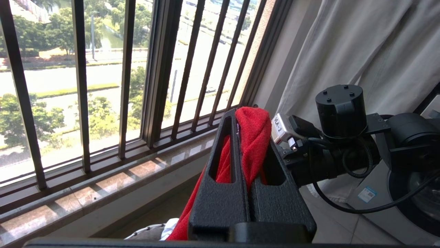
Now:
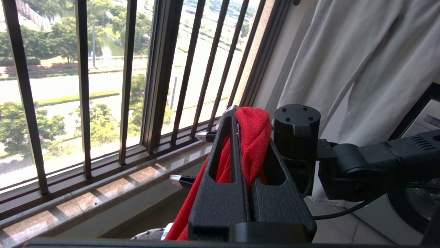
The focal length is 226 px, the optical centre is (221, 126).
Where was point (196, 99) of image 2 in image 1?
[197, 92]
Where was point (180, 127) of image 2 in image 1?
[181, 121]
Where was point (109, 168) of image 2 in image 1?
[108, 163]
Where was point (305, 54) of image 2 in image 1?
[311, 46]
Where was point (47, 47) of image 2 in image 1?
[46, 39]
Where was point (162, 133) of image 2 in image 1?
[162, 127]
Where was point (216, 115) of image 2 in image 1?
[218, 109]
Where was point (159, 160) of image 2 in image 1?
[159, 154]
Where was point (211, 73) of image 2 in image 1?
[213, 67]
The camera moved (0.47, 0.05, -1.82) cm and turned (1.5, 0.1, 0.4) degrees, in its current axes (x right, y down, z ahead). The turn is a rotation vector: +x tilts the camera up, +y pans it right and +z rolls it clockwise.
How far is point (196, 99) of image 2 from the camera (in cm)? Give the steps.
Match in image 1: (197, 92)
Lens distortion: small
Corrected for the turn = (197, 92) rotated by (-1.5, -0.1, -0.4) degrees = (196, 98)
Parallax in y = 98 - 99 = -1 px, too small to triangulate
Depth by eye ~ 110.1 cm
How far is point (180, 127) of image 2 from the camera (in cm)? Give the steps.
Match in image 1: (181, 121)
Lens distortion: small
Corrected for the turn = (181, 121) rotated by (-1.5, -0.1, -0.4) degrees = (181, 127)
Parallax in x = 181 - 180 = 1 px, too small to triangulate
Depth by eye ~ 112.8 cm
